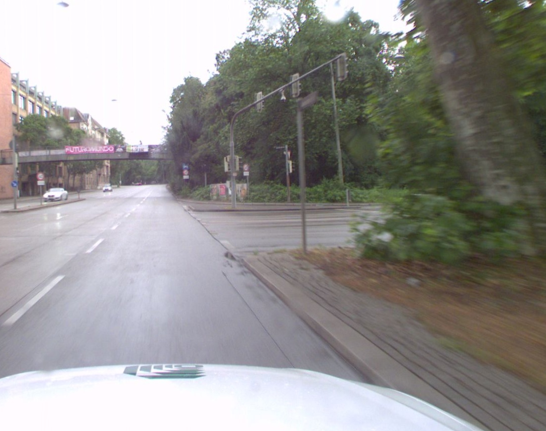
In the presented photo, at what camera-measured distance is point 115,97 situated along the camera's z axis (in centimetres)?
3738

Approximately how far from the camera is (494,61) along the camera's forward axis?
9097mm

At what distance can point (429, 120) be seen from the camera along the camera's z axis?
10016 mm

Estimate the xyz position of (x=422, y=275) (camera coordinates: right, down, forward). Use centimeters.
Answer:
(205, 84, 798)

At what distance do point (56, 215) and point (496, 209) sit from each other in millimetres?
21027

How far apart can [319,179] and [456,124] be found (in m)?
37.8

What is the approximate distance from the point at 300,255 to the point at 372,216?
268 cm

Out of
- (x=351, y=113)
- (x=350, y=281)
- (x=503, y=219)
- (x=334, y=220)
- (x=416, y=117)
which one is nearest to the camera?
(x=350, y=281)

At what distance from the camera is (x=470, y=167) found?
9.19m

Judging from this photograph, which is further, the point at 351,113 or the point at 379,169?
the point at 351,113

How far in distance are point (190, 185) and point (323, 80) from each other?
1600 centimetres

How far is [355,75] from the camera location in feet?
143

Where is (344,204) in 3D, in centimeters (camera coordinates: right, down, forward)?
(404, -74, 3225)

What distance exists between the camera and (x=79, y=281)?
24.4ft

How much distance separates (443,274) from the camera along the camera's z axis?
8016 mm

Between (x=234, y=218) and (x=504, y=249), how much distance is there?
566 inches

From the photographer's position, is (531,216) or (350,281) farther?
(531,216)

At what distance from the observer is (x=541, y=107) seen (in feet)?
148

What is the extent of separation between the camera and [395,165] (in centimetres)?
971

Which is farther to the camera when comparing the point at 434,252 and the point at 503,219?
the point at 503,219

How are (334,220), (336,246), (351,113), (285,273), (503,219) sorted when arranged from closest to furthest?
(285,273)
(503,219)
(336,246)
(334,220)
(351,113)

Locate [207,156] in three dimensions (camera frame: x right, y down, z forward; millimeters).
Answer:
(-6735, -5768, 48096)

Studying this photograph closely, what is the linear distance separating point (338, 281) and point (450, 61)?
172 inches
